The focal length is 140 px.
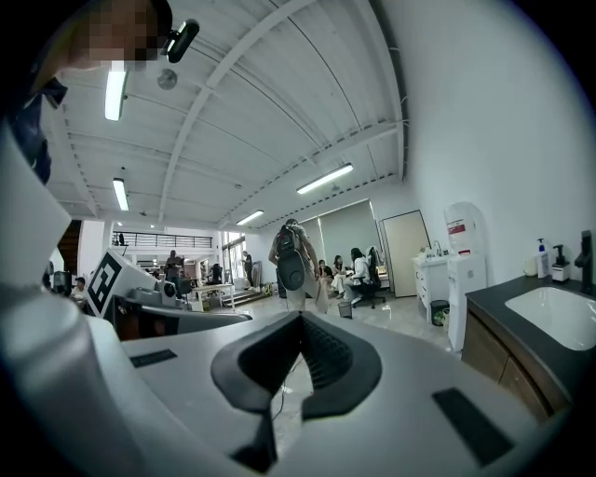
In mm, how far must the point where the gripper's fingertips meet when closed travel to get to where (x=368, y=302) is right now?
3429

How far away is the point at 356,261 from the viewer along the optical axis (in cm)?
290.5

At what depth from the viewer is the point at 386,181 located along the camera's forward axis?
3351mm

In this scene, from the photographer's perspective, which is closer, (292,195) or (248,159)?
(248,159)

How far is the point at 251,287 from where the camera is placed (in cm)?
549.6

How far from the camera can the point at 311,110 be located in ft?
4.806

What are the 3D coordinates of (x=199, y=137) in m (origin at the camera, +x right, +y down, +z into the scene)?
(-1.415, -1.463, 1.452)

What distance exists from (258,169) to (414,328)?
3.600 meters

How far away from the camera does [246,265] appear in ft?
17.521

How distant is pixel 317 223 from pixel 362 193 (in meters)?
1.775

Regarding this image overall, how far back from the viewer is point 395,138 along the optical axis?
1.943 meters

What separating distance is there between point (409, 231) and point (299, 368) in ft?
10.925

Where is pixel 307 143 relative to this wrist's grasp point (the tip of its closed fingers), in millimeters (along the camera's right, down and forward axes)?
(131, -1682, 1963)

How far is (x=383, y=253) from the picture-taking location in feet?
11.181

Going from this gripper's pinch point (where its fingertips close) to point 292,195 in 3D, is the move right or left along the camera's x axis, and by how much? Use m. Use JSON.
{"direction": "left", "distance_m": 0.199}

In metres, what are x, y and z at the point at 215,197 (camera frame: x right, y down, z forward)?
(-2.074, -1.083, 3.045)

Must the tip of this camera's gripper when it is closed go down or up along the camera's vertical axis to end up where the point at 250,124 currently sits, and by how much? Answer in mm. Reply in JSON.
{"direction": "up", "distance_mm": 1638}

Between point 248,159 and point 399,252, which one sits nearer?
point 248,159

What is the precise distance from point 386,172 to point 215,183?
13.451 feet

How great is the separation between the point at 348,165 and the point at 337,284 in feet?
10.164

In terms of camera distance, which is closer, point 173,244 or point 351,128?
point 351,128

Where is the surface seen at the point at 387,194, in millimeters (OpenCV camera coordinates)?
(2389, -1286, 3367)

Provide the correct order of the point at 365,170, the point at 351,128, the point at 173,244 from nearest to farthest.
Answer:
the point at 351,128 → the point at 365,170 → the point at 173,244

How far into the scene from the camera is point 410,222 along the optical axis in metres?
2.743

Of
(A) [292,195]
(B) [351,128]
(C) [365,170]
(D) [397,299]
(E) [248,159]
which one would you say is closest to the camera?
(B) [351,128]

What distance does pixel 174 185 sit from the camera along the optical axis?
2.185m

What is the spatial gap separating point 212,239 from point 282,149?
4954 millimetres
